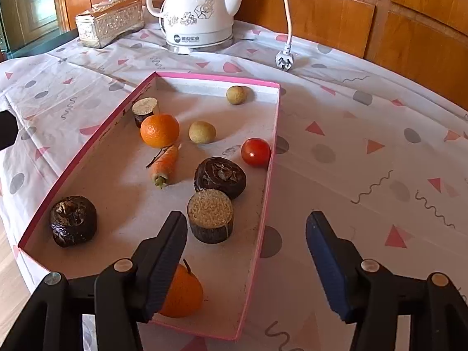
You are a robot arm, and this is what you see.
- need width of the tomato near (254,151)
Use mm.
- 29 millimeters
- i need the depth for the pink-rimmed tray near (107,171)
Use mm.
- 237 millimeters
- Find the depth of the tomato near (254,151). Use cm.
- 24 centimeters
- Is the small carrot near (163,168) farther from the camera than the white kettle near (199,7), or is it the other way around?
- the white kettle
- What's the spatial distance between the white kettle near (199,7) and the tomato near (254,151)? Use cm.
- 34 centimeters
